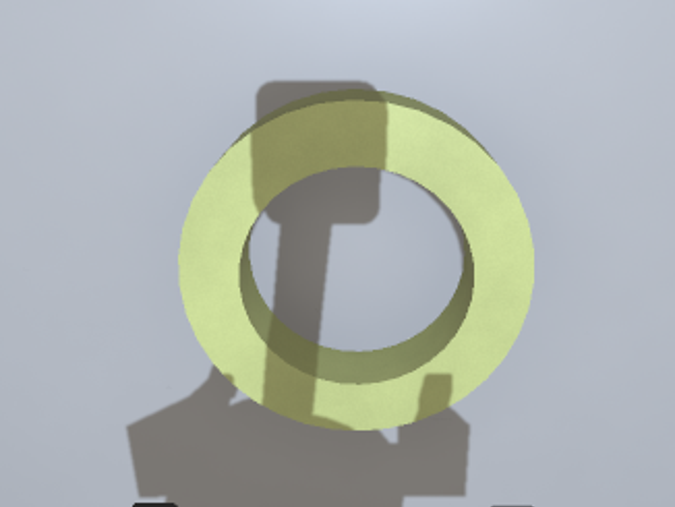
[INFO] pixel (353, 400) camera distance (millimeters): 241
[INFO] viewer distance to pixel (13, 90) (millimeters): 232
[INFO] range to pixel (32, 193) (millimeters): 244
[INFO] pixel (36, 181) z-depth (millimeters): 242
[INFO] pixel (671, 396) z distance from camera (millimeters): 264
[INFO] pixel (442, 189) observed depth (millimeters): 214
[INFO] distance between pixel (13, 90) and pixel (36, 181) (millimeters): 30
